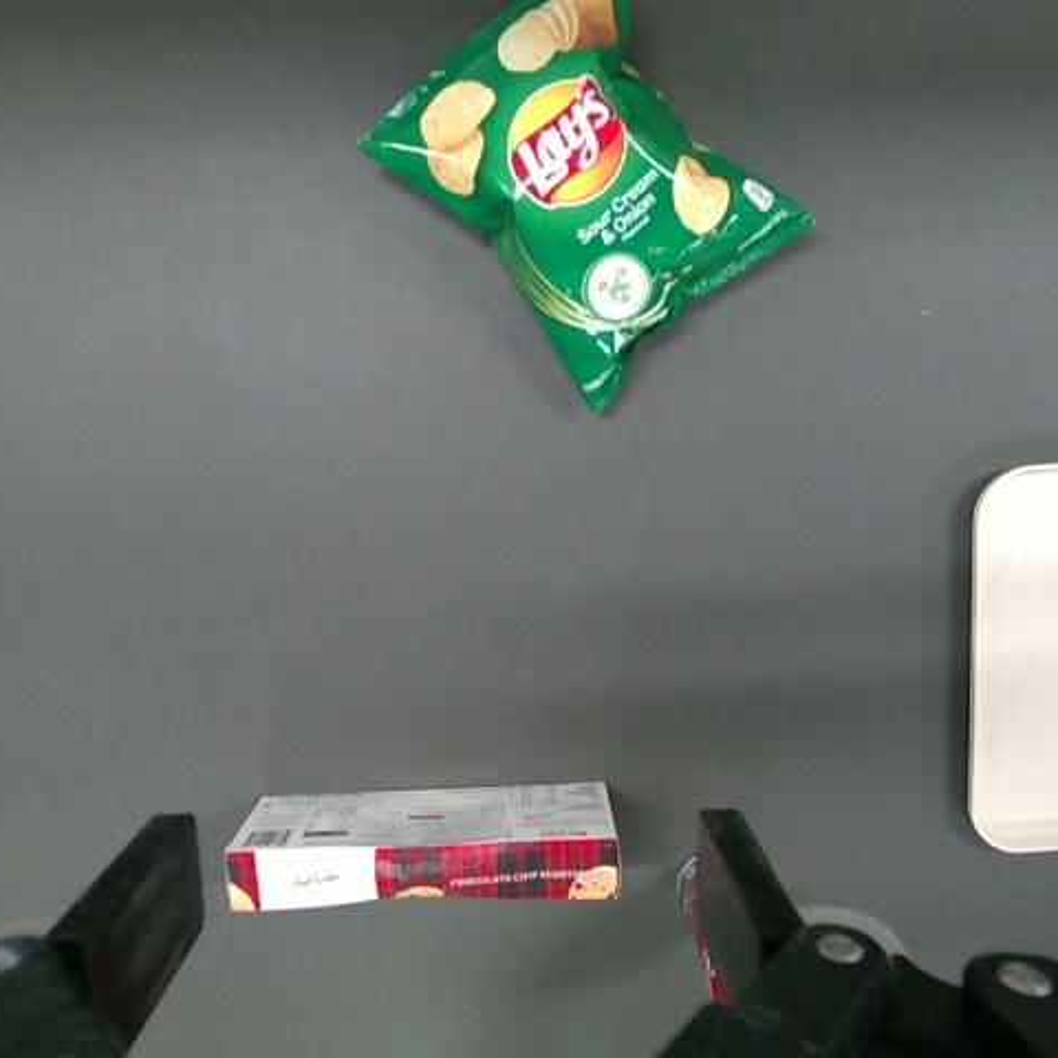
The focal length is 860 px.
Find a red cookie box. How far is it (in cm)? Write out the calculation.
Pixel: (426, 849)
Edge pixels: (225, 855), (617, 840)
Apparent size = √((617 − 225)² + (855 − 840)²) = 392 px
Actual size ≈ 23.6 cm
Depth = focal length × actual size / apparent size = 860 × 23.6 / 392 = 51.8 cm
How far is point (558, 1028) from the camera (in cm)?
61.8
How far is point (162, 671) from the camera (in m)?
0.578
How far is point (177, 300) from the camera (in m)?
0.540
